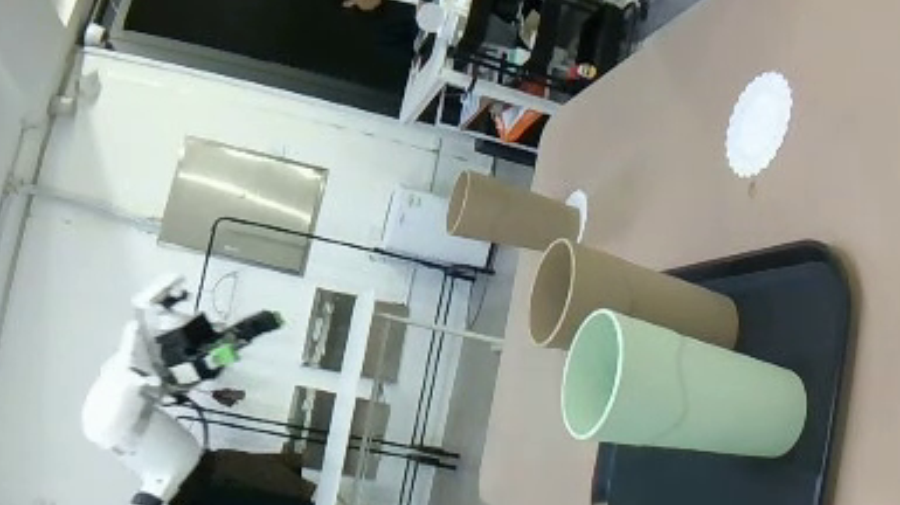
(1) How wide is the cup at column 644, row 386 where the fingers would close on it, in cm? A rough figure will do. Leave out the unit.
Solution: 7
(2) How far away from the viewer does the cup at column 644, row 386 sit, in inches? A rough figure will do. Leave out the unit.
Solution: 20
